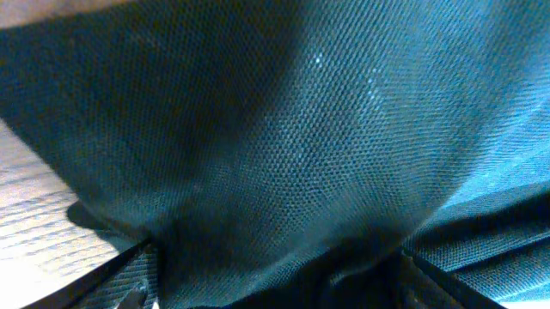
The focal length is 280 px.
Operator: Specify the displacement of the fingertips to the garment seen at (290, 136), resolved along the gripper's left-right, up-down and forward-back axes. Measure in cm. Answer in a sentence.
Robot: The move that takes the tool tip to the garment, in its own frame, is 0.4cm to the right, 4.8cm up and 1.1cm back.
